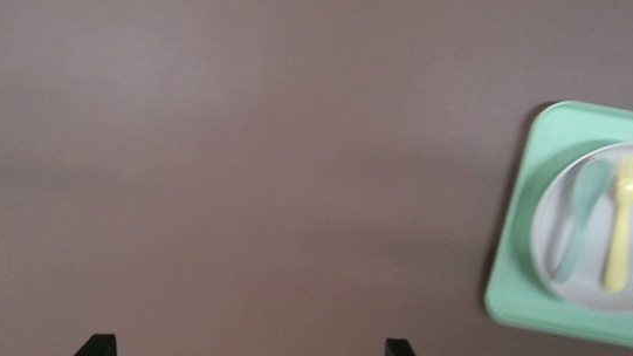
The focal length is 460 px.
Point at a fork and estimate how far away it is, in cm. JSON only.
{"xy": [628, 184], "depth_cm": 49.0}
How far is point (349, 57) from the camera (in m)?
0.51
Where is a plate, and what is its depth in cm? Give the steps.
Pixel: (584, 289)
Opposite edges: (590, 152), (590, 308)
Size in pixels = 308 - 152 = 156 px
True size ≈ 17.5 cm
Depth = focal length * true size / size in pixels = 460 * 17.5 / 156 = 51.6 cm
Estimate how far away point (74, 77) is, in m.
0.53
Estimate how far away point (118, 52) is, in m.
0.52
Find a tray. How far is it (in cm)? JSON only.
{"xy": [569, 129], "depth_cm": 50.1}
